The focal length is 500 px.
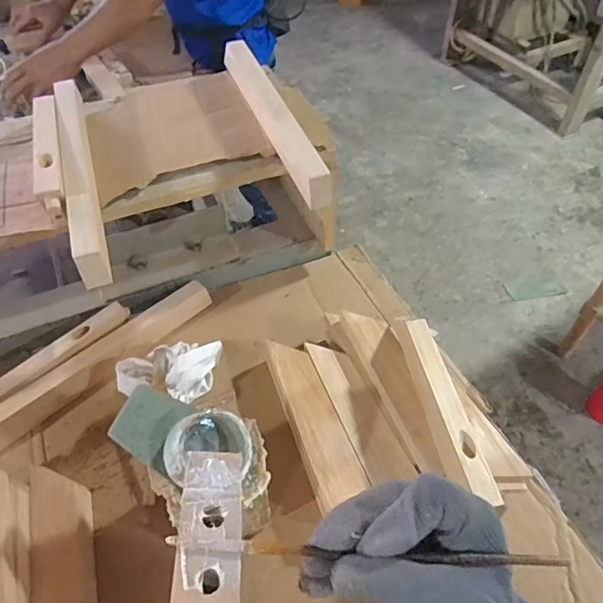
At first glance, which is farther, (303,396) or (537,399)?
(537,399)

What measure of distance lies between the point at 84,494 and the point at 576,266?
203.0cm

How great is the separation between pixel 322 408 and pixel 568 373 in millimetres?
1299

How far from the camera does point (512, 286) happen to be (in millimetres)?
1930

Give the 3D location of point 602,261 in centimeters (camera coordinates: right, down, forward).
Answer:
(124.0, -16.5, 205.2)

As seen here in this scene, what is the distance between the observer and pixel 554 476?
4.739ft

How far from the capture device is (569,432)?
1.513m

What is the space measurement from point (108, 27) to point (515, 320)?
154.7 centimetres

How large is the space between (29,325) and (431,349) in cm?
65.2

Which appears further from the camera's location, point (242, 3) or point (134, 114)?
point (242, 3)

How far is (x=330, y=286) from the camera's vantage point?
93.1 centimetres

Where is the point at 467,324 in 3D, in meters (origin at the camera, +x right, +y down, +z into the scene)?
(0.575, 0.079, 1.723)

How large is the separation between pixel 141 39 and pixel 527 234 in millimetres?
1696

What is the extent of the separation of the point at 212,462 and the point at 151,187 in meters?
0.537

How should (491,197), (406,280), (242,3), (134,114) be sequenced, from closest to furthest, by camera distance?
1. (134,114)
2. (242,3)
3. (406,280)
4. (491,197)

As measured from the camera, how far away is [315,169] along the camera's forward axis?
2.076 feet

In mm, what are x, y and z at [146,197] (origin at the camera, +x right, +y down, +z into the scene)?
(-217, -145, 695)

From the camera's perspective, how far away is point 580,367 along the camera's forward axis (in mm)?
1679

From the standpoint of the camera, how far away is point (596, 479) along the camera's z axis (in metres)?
1.430

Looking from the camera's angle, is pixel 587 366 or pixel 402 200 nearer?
pixel 587 366

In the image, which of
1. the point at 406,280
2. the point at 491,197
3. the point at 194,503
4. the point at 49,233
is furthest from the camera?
the point at 491,197

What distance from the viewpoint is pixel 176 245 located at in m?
0.924

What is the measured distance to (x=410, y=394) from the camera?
2.218 ft
